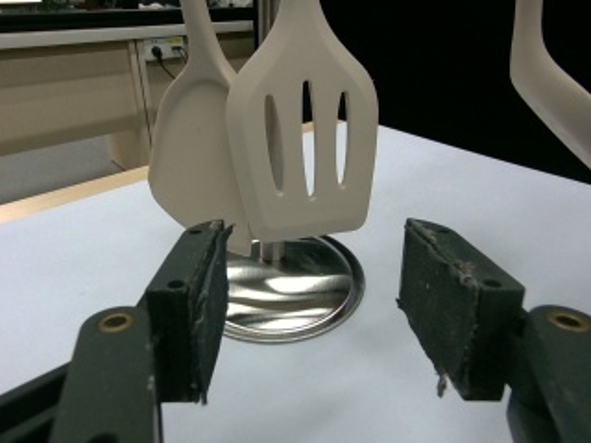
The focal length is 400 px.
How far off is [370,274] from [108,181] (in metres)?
0.35

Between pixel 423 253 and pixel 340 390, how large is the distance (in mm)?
165

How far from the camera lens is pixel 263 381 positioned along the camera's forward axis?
23.4cm

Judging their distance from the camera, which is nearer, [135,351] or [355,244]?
[135,351]

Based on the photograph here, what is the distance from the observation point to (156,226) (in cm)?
38.0

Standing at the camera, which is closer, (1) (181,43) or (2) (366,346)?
(2) (366,346)

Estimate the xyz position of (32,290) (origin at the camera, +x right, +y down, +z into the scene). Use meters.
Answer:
(-0.199, 0.052, 0.293)

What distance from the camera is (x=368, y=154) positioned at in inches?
7.86

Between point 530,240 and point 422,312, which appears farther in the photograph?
point 530,240

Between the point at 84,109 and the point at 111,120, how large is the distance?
100 mm

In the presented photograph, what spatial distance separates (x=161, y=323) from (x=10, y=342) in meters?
0.25

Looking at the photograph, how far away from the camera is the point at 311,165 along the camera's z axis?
0.53 m

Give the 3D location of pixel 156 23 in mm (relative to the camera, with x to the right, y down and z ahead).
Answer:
(-360, -514, 1014)

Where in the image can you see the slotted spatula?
(311, 155)

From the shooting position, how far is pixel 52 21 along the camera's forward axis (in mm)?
849

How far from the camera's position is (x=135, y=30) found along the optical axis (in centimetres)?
119.6

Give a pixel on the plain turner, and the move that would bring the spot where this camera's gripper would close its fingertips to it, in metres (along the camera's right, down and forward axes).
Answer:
[189, 155], offset (-0.065, -0.042, 0.105)

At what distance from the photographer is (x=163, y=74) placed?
1.44 metres

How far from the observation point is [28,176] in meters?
1.68
